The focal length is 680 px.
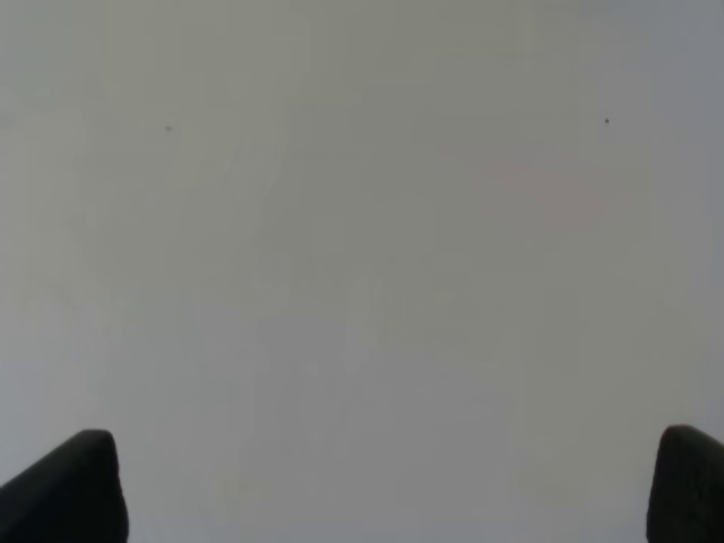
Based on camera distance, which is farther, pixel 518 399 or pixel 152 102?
pixel 152 102

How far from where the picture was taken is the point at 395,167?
484 mm

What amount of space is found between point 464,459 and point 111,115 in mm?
338

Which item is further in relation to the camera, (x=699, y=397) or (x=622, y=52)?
(x=622, y=52)

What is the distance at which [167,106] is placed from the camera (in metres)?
0.49

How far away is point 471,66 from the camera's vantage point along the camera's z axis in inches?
20.19

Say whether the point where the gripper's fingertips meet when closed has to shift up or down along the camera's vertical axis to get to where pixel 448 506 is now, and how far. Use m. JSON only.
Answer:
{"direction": "down", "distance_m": 0.107}

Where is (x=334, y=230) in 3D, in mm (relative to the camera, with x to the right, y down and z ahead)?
(-17, -32, 467)

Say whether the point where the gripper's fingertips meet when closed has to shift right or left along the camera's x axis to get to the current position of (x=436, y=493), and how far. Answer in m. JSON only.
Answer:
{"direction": "right", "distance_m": 0.041}

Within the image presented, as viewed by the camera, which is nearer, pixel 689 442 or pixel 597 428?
pixel 689 442

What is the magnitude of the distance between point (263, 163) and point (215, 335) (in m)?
0.13

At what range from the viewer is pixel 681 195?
0.48 meters

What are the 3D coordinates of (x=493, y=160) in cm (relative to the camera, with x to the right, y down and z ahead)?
(9.6, -8.3, 48.8)

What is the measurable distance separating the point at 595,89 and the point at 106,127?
0.36 m

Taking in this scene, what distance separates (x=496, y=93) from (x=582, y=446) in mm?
256

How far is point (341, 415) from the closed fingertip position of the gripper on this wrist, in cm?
31.2

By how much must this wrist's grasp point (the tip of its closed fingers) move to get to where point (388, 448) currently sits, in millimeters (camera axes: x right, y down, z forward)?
(13, 75, 301)

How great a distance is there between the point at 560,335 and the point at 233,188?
0.24 m

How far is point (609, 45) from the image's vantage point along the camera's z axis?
522 millimetres

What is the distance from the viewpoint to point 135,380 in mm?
429

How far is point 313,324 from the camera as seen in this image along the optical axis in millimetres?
445

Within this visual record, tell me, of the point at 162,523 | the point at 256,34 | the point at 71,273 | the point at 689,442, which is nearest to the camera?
the point at 689,442

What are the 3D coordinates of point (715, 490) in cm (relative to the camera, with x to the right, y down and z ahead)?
(5.1, 3.0, 9.8)

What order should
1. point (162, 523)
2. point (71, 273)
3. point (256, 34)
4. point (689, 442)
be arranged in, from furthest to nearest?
point (256, 34)
point (71, 273)
point (162, 523)
point (689, 442)

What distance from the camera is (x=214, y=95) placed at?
0.50m

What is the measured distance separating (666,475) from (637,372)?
354 mm

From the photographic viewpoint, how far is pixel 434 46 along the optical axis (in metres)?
0.52
